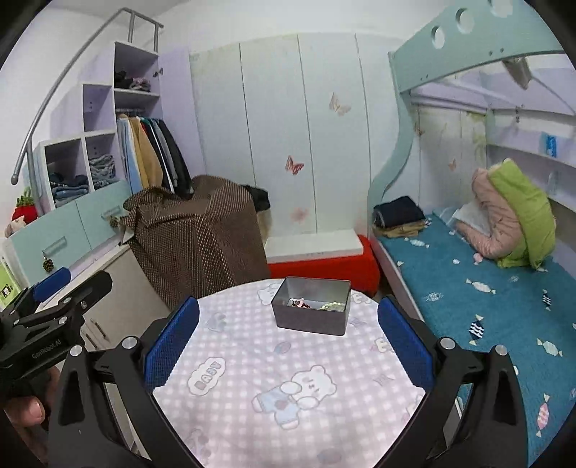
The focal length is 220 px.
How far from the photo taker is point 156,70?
1.069 metres

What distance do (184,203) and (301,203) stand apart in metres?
0.793

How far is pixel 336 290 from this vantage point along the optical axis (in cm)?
45.9

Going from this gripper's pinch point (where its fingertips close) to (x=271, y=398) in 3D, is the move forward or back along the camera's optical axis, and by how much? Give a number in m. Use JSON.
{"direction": "forward", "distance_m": 0.156}

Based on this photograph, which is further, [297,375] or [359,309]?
[359,309]

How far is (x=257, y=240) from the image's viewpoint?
1.236 metres

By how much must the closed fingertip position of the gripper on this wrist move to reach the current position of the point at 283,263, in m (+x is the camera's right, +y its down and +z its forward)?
(-0.024, 0.141, 1.217)

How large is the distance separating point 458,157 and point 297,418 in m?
1.863

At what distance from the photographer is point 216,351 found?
387mm

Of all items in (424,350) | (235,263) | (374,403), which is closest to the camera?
(424,350)

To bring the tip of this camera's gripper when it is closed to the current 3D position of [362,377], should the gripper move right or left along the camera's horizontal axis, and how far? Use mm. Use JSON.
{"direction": "right", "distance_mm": 121}

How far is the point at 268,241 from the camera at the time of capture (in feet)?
5.193

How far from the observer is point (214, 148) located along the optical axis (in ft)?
4.620

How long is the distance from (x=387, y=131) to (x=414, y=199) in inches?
21.06

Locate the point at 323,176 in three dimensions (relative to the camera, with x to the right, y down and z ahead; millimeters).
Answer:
(242, -390, 1454)

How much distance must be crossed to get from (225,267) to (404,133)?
1384 mm

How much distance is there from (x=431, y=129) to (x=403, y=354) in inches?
67.17

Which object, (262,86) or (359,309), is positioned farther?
(262,86)

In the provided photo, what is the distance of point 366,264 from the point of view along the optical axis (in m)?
1.295

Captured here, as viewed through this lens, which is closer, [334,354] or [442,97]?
[334,354]

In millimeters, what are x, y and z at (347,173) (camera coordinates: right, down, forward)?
(409, -414, 1431)

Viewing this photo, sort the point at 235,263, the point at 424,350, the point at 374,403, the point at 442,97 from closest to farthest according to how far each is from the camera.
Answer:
the point at 424,350
the point at 374,403
the point at 235,263
the point at 442,97

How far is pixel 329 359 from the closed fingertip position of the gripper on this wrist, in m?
0.292

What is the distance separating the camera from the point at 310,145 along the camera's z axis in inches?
54.09

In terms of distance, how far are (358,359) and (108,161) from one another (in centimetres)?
133.2

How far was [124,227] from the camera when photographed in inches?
33.40

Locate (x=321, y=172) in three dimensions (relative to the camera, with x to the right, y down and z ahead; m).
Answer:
(0.226, -0.413, 1.446)
